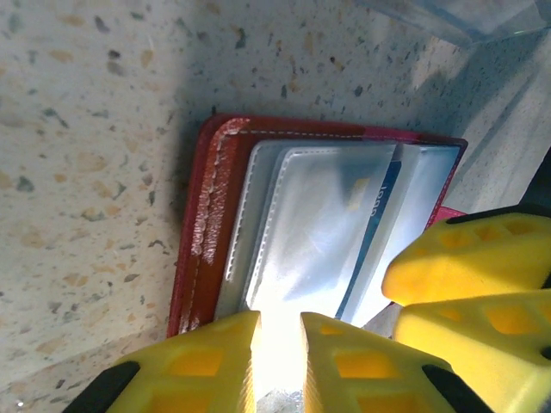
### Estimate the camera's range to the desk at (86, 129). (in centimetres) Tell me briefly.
Seen from the camera, the desk at (86, 129) lies at a depth of 5.2 centimetres.

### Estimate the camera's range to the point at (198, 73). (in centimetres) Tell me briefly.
Seen from the camera, the point at (198, 73) lies at a depth of 6.1 centimetres.

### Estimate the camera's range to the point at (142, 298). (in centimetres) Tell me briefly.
Seen from the camera, the point at (142, 298) lies at a depth of 7.5 centimetres.

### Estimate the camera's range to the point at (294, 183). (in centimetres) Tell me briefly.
Seen from the camera, the point at (294, 183) lies at a depth of 8.1 centimetres.

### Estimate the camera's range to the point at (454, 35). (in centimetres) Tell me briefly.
Seen from the camera, the point at (454, 35) lies at a depth of 12.2 centimetres.

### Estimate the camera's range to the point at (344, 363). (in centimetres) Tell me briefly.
Seen from the camera, the point at (344, 363) lies at a depth of 7.0 centimetres.

